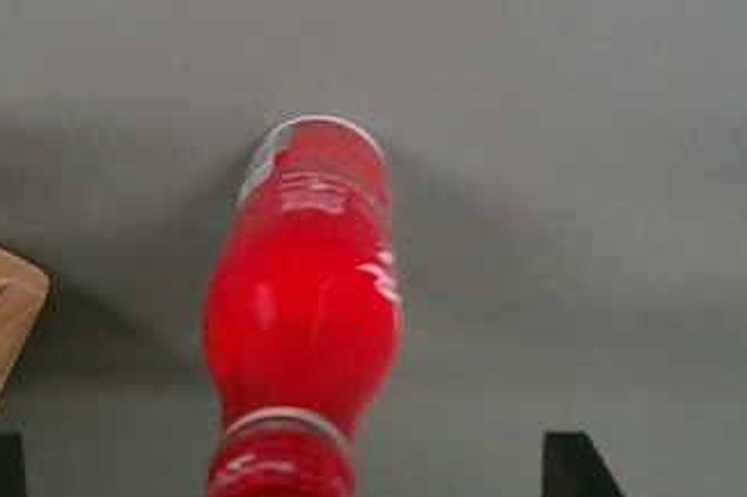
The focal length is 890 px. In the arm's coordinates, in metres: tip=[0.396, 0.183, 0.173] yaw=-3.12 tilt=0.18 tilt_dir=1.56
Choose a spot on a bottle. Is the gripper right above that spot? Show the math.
Bottle: pixel (301, 319)
Spot straight below the gripper: (289, 306)
Error right in the image ~ 0.003 m
Error up in the image ~ -0.003 m
Image right, in the arm's axes = (cos(yaw), sin(yaw)) = (cos(-3.12), sin(-3.12)) = (-1.000, -0.022)
Image up, in the arm's axes = (-sin(yaw), cos(yaw)) = (0.022, -1.000)
Move = error right * image right + error up * image up = 0.003 * (-1.000, -0.022) + (-0.003) * (0.022, -1.000) = (-0.003, 0.003) m
Goal = tip + move = (0.396, 0.183) + (-0.003, 0.003) = (0.393, 0.186) m
Length of the move = sqrt((-0.003)**2 + 0.003**2) = 0.004 m
Lined up (within 0.02 m)? 0.004 < 0.02, so yes
